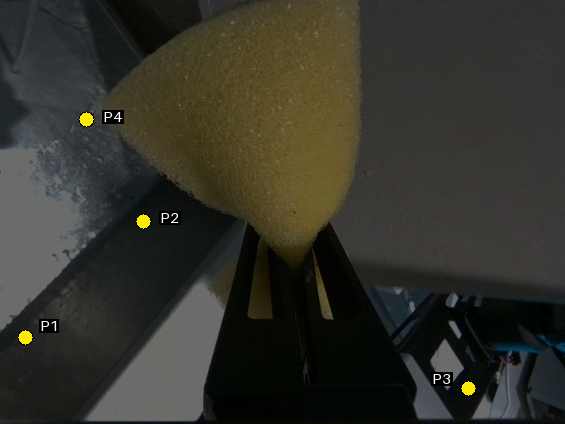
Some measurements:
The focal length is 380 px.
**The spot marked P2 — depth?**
47.6cm

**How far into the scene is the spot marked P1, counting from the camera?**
41.2cm

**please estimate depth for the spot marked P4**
48.8cm

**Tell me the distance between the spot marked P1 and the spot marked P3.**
58.8cm

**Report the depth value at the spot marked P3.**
55.6cm

